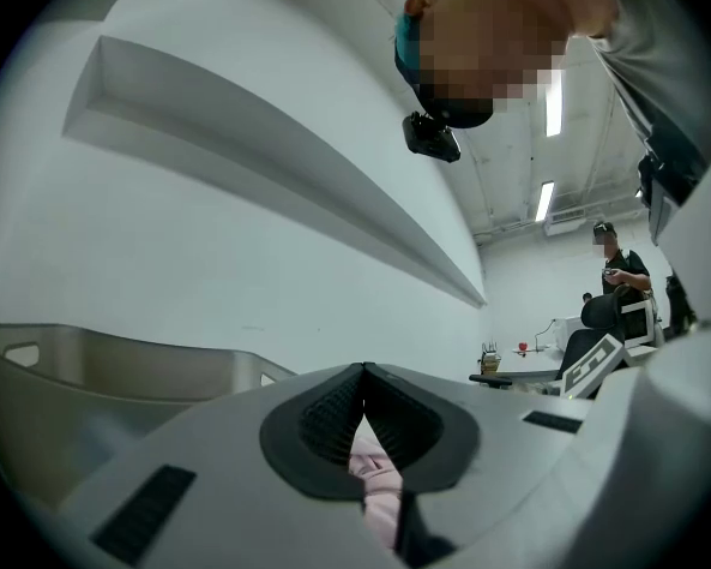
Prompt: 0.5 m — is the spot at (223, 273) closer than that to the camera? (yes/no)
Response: Yes.

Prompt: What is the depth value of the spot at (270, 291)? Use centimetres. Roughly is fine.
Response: The spot at (270, 291) has a depth from the camera of 39 cm.

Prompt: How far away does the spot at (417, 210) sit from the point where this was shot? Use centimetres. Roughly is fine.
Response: Seen from the camera, the spot at (417, 210) lies at a depth of 75 cm.

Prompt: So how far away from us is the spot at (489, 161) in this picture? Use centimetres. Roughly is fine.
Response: From the viewpoint of this photo, the spot at (489, 161) is 180 cm away.

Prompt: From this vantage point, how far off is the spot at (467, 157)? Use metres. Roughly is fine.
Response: The distance from the camera to the spot at (467, 157) is 1.78 m.

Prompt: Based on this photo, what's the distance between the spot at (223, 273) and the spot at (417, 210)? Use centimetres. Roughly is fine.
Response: A string stretched from the spot at (223, 273) to the spot at (417, 210) would measure 76 cm.

